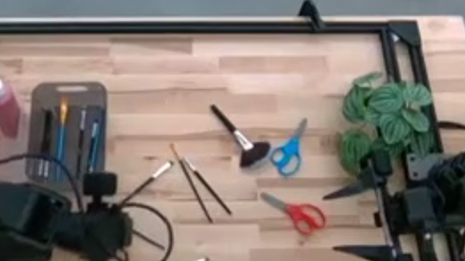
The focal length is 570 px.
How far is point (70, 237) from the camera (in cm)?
79.2
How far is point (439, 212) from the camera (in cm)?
77.6
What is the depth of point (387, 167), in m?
0.794
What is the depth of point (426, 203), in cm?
72.5
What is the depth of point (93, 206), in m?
0.936
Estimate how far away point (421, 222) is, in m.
0.723
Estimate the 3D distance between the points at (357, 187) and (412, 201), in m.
0.085
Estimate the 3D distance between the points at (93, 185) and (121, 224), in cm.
9.9
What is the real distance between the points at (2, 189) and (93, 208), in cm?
20.5
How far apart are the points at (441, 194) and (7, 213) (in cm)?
60.1
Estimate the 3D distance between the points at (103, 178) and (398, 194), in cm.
44.7
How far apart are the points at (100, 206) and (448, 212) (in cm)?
52.3
